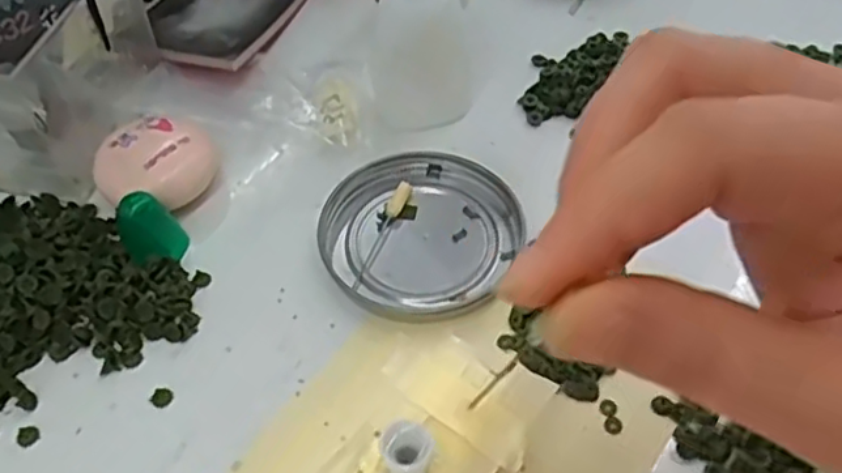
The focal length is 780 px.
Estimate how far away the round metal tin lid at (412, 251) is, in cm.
31.0
